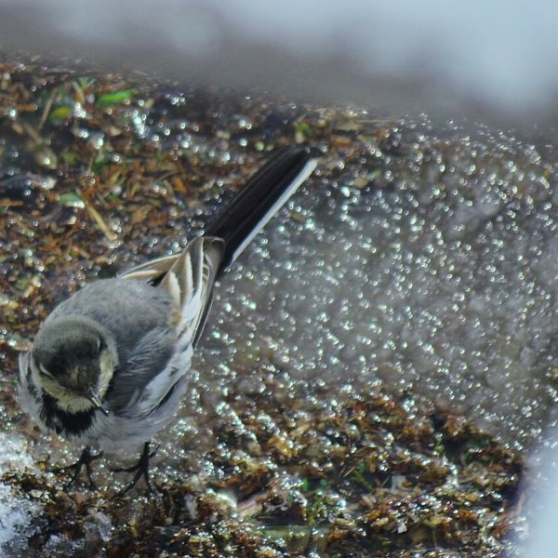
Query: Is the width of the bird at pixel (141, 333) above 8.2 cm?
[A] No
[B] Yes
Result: A
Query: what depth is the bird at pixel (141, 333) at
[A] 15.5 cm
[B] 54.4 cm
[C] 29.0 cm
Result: B
